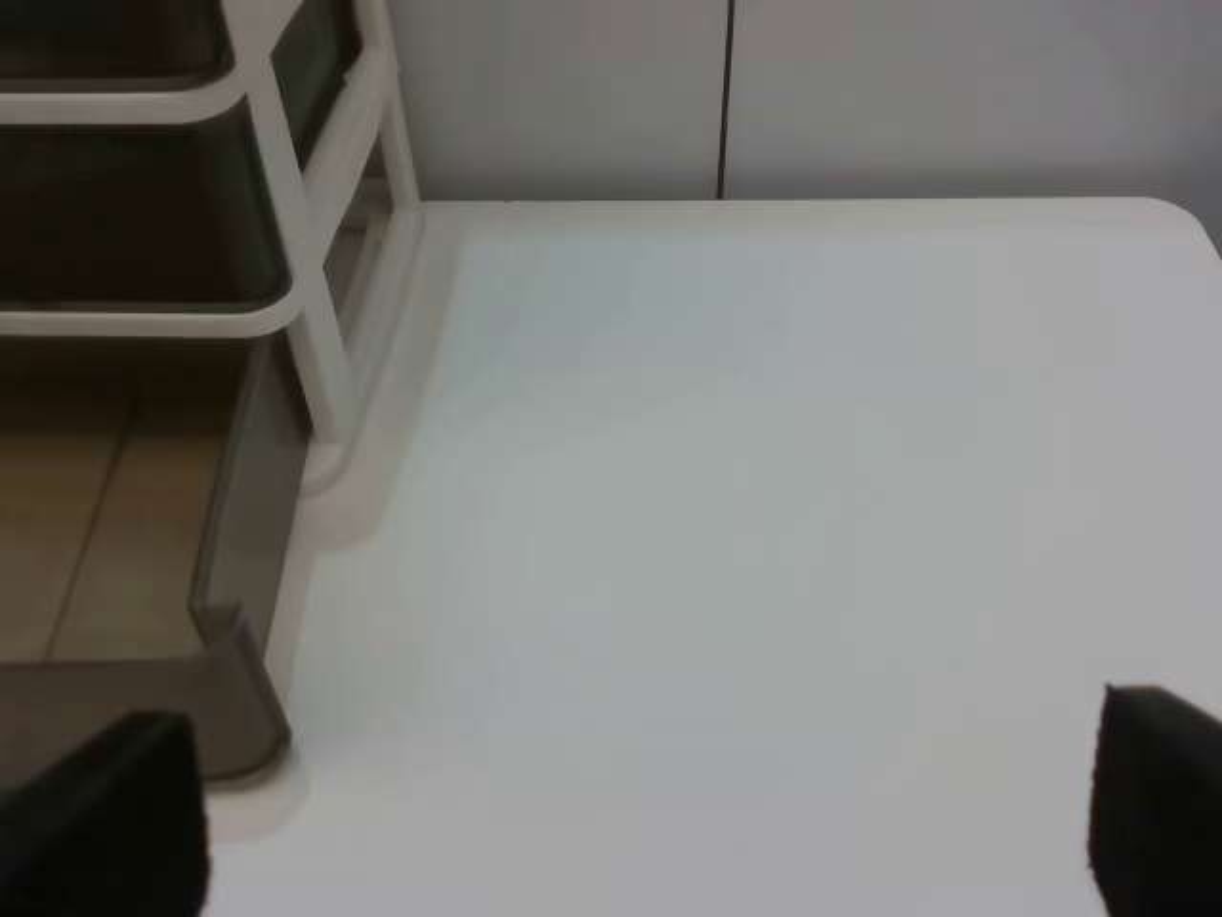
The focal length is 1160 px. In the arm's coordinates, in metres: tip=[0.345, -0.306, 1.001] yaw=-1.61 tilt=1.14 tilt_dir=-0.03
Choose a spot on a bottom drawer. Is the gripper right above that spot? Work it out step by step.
Bottom drawer: pixel (155, 453)
Going straight down, the gripper lands: below the picture
Error right in the picture ≈ -0.191 m
Error up in the picture ≈ 0.282 m
Picture right, in the arm's axes = (cos(yaw), sin(yaw)) = (cos(-1.61), sin(-1.61)) = (-0.039, -0.999)
Picture up, in the arm's axes = (-sin(yaw), cos(yaw)) = (0.999, -0.039)
Move = error right × picture right + error up × picture up = -0.191 × (-0.039, -0.999) + 0.282 × (0.999, -0.039) = (0.289, 0.180) m
Goal = tip + move = (0.345, -0.306) + (0.289, 0.180) = (0.634, -0.126) m
Length of the move = √(0.289² + 0.180²) = 0.340 m
Lined up (within 0.02 m)? 0.340 ≥ 0.02, so no
